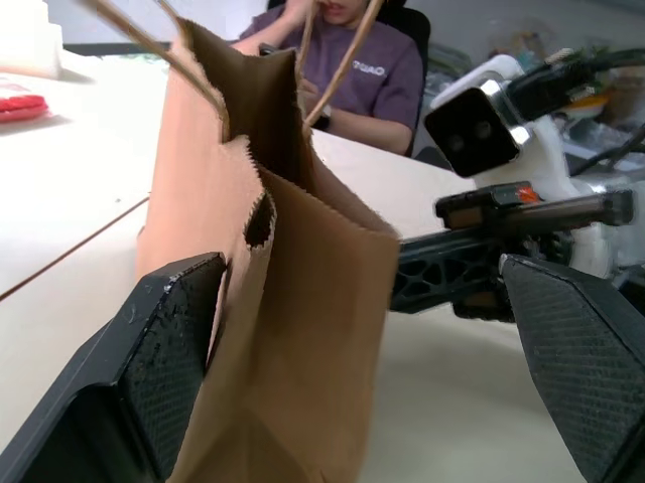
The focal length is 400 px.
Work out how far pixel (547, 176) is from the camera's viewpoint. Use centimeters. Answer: Looks like 18.8 cm.
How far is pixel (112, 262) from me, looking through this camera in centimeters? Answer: Depth: 27.3 cm.
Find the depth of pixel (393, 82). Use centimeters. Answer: The camera is 96.6 cm from pixel (393, 82).
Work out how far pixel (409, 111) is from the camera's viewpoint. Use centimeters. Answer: Looks like 98.6 cm.
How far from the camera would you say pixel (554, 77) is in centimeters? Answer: Estimated at 16.5 cm.
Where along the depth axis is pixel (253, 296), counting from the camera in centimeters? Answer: Roughly 8.7 cm from the viewpoint.
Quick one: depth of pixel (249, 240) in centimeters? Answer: Close to 8.6 cm.
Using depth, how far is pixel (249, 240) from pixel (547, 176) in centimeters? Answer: Straight line: 16.3 cm.
